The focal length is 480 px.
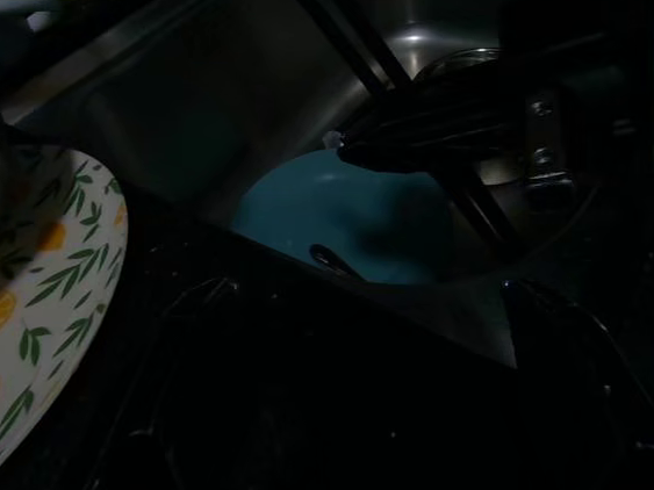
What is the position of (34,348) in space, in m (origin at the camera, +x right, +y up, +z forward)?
(-0.095, -0.034, 0.154)

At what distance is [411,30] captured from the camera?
0.573m

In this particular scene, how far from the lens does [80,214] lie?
0.625 feet

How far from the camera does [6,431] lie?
0.133 m

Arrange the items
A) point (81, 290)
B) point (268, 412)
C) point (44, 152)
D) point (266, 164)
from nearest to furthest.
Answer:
point (268, 412)
point (81, 290)
point (44, 152)
point (266, 164)

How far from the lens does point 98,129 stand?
0.343m

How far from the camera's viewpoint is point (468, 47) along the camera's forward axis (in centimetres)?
56.6

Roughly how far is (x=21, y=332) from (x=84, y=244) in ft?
0.121

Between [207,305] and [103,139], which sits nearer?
[207,305]

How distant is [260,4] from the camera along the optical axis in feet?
1.411

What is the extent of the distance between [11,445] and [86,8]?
13.79 inches

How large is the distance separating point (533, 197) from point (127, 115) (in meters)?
0.324

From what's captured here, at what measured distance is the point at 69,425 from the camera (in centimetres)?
13.6

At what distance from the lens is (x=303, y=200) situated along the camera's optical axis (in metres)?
0.456

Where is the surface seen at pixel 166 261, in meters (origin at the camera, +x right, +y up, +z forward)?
(-0.059, -0.006, 0.174)

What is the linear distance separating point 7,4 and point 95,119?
83 mm

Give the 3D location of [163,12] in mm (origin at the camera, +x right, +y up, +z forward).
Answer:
(-133, 190, 381)

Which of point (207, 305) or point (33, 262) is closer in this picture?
point (207, 305)

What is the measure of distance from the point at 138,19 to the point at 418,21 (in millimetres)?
341

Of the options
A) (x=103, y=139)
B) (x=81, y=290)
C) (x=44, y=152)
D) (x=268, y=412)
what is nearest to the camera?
(x=268, y=412)

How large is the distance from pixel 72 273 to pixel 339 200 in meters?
0.300

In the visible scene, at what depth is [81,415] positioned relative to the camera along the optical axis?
0.137 meters

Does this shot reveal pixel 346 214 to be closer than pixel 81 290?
No
